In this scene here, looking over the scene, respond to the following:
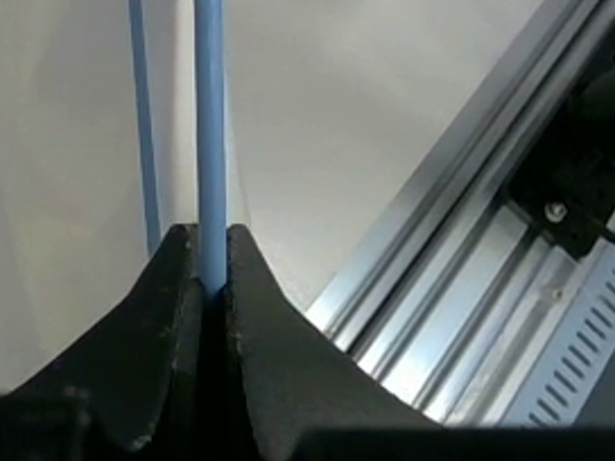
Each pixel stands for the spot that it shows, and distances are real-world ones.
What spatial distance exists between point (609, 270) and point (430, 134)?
147mm

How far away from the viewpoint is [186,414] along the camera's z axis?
0.081m

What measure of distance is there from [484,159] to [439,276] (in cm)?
9.1

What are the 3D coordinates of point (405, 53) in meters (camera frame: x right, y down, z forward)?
(0.065, -0.120, 0.596)

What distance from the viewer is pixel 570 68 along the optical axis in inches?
25.17

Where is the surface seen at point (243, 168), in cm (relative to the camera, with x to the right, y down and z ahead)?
(-3.9, -3.8, 52.9)

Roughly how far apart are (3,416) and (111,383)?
50mm

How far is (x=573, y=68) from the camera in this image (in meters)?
0.640

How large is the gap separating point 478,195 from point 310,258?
12.7cm

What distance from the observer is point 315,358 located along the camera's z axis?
0.301 ft

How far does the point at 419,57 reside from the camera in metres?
0.599

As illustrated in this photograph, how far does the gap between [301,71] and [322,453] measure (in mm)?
537

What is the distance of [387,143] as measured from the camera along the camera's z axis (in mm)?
573

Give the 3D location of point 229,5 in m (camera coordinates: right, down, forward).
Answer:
(-0.050, -0.144, 0.553)

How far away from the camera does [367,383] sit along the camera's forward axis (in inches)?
3.22

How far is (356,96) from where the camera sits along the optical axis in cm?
57.2

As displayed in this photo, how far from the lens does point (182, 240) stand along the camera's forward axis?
0.135 meters
